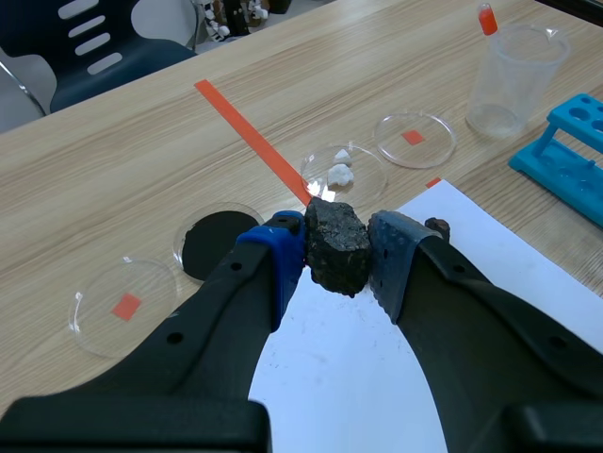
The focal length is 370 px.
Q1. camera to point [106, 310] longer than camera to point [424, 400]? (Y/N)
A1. Y

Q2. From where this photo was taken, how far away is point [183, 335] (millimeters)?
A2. About 79 mm

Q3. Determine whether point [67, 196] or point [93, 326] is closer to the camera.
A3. Point [93, 326]

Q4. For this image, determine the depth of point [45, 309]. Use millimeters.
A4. About 324 mm

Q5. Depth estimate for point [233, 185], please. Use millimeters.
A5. About 398 mm

